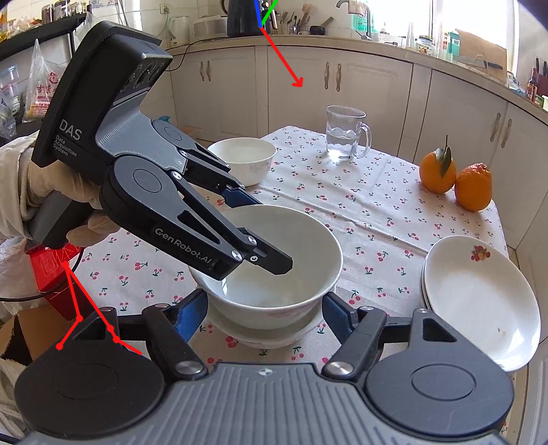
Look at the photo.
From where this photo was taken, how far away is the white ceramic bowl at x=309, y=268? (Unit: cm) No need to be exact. 18
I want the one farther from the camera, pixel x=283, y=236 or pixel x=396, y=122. pixel x=396, y=122
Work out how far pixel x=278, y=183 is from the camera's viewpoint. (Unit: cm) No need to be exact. 41
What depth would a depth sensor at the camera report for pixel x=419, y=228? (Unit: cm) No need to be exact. 33
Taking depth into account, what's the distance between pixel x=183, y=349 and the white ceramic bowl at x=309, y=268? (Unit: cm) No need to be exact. 13
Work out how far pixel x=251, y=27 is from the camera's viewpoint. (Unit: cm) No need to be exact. 108
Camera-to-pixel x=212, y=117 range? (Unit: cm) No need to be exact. 161
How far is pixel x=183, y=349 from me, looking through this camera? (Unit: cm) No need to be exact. 6
